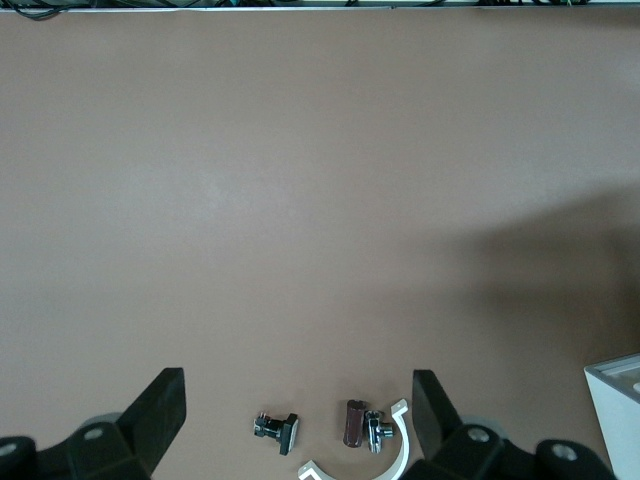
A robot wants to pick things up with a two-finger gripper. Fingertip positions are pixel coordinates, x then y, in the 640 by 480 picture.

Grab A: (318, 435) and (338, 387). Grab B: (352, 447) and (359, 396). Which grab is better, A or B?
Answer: B

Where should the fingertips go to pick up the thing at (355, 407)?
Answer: [[365, 451], [372, 399]]

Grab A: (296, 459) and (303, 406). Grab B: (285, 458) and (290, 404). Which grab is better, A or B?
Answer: B

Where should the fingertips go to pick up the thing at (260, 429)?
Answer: [[276, 414], [277, 452]]

